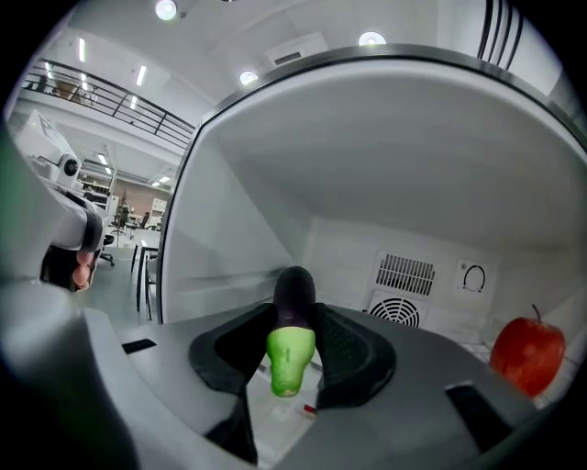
Q: What's the camera depth reading for the point at (386,285)?
A: Roughly 7.1 inches
Q: The point at (317,262) closer than the point at (233,166)?
A: Nope
Q: Which object has the greater depth, the point at (329,141) or the point at (307,227)?
A: The point at (307,227)
Q: Need depth of the point at (359,257) from the camera.
A: Roughly 8.0 inches
